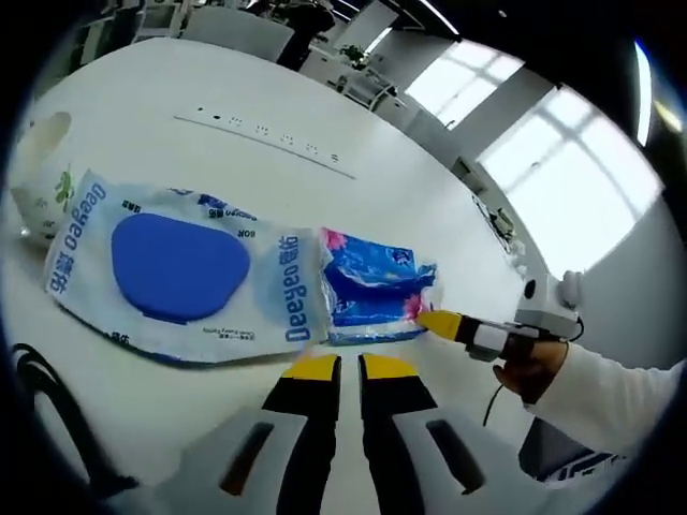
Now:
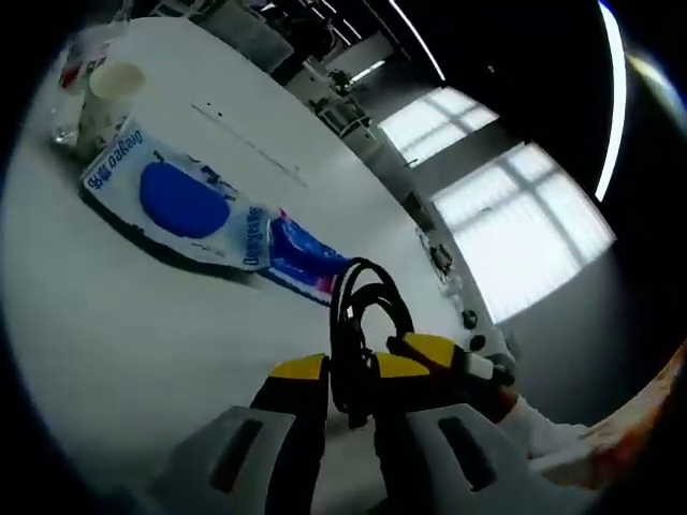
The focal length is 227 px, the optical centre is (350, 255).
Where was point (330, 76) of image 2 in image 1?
[341, 53]
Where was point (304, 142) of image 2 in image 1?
[335, 124]
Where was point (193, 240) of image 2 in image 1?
[204, 324]
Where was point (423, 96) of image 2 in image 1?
[442, 54]
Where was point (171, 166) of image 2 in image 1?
[150, 216]
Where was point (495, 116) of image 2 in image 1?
[520, 62]
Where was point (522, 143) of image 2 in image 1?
[554, 88]
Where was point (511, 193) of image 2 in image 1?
[556, 144]
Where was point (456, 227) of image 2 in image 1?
[509, 188]
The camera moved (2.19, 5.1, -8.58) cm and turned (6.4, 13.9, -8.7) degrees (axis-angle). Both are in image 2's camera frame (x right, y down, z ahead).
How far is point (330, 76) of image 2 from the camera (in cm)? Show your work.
In image 1: (341, 53)
Lens distortion: too large to triangulate
Depth by eye ~ 265.4 cm
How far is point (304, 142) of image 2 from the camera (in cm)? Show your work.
In image 1: (335, 124)
Lens distortion: too large to triangulate
Depth by eye ~ 55.0 cm
